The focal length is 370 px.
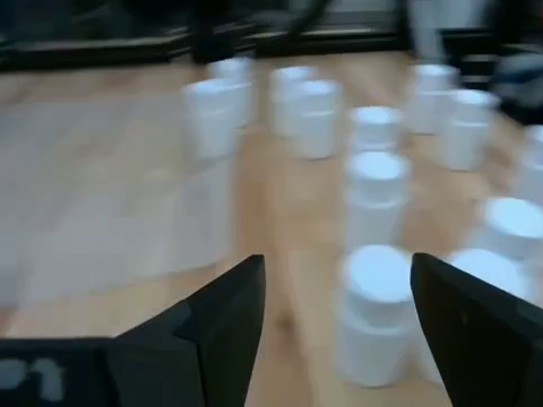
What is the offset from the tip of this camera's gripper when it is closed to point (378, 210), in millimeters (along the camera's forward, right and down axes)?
(131, 50, -15)

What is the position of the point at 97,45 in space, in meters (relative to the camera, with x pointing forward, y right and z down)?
(0.668, -0.299, -0.274)

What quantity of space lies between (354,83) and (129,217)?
38.8cm

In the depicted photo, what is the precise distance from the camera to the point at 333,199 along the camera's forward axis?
0.318 metres

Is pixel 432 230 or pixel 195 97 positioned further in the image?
pixel 195 97

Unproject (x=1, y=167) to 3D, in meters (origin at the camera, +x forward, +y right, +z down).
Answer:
(0.386, -0.263, -0.035)

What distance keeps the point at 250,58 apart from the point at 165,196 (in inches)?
16.22

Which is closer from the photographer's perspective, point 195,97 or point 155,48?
point 195,97

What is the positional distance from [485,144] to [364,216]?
23.5 cm

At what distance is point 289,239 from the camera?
0.281 meters

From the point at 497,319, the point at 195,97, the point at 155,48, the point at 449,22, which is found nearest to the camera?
the point at 497,319

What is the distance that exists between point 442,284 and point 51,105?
561 mm

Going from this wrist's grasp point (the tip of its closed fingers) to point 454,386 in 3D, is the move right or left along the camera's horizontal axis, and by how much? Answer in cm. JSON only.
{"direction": "right", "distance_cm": 1.9}

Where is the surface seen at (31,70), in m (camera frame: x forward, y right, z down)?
(0.636, -0.389, -0.216)

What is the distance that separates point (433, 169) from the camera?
0.348 m

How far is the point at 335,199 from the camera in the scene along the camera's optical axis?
12.49 inches

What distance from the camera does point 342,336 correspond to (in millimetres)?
178

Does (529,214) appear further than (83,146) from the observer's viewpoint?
No

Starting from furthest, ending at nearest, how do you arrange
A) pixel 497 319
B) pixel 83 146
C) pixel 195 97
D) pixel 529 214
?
pixel 83 146 → pixel 195 97 → pixel 529 214 → pixel 497 319

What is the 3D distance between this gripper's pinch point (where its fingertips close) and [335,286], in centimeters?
14.0

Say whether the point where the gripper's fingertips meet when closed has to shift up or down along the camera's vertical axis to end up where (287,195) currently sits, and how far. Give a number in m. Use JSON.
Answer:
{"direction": "up", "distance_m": 0.027}

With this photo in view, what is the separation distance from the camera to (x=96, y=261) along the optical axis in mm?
274

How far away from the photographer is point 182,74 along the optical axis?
1.960 ft

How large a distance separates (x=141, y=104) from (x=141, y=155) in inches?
5.56

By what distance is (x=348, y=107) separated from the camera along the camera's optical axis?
473 mm

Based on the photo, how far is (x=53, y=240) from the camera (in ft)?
0.971

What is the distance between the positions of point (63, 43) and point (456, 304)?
0.783 m
